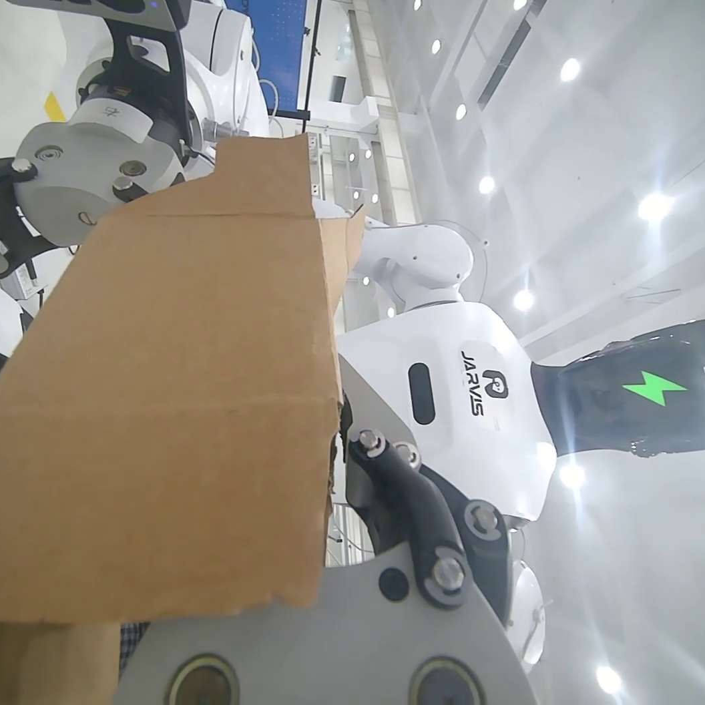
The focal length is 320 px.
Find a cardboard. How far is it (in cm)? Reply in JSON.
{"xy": [142, 463], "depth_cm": 5.5}
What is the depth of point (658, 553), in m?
2.917
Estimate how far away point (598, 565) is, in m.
3.427
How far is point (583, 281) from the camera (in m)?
3.661
